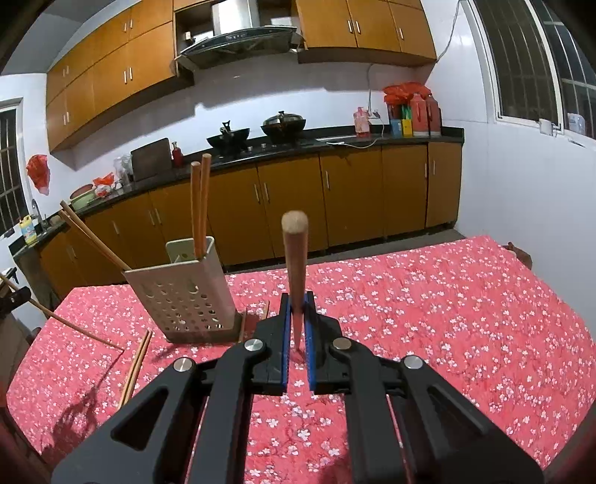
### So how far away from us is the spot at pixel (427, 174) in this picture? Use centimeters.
141.1 cm.

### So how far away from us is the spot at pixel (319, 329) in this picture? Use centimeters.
9.0 cm.

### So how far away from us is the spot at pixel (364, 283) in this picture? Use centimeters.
38.2 cm.

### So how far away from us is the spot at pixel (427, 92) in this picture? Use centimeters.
139.4 cm.

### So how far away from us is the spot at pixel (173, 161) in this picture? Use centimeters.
168.5 cm.

